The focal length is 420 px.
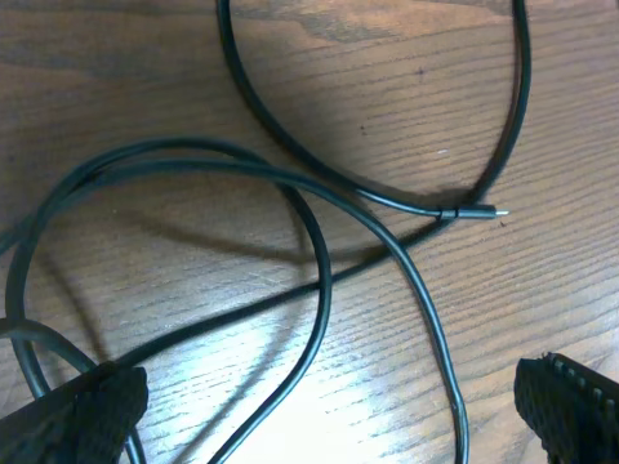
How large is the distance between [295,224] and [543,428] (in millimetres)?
109

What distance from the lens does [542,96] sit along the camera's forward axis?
0.655 ft

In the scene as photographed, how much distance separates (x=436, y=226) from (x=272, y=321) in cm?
8.2

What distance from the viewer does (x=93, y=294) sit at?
0.485ft

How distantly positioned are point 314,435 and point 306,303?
0.179 feet

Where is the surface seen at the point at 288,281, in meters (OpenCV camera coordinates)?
(-0.008, 0.020, 0.167)

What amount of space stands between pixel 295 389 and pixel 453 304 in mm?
80

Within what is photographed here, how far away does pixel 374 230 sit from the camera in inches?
6.74

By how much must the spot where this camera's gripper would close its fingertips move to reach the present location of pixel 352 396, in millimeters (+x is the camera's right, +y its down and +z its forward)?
(15, 35, 80)

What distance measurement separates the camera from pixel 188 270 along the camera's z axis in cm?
15.6

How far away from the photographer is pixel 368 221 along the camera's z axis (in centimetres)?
17.0

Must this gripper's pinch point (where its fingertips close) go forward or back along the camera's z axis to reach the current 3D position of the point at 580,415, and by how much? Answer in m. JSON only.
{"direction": "back", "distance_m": 0.026}

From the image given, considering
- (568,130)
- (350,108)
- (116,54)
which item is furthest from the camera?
(568,130)

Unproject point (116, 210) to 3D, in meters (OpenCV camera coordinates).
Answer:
(-0.067, -0.007, 0.149)

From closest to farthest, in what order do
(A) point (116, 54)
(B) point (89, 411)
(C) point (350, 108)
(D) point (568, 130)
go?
1. (B) point (89, 411)
2. (A) point (116, 54)
3. (C) point (350, 108)
4. (D) point (568, 130)

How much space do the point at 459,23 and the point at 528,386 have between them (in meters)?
0.163

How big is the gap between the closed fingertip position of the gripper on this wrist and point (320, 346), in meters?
0.075

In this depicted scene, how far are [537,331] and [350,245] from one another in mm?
110

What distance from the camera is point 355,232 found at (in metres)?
0.174

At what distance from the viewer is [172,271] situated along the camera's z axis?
155 millimetres

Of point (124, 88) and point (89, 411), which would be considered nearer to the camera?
point (89, 411)

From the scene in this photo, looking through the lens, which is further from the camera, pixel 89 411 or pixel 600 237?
pixel 600 237

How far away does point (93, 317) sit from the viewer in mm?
148

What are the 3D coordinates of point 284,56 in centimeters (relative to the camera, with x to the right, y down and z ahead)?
(-1.0, -6.9, 16.4)

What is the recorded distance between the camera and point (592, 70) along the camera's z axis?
0.208 metres

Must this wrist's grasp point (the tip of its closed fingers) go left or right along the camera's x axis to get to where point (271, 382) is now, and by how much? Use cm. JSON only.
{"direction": "left", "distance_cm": 1.9}
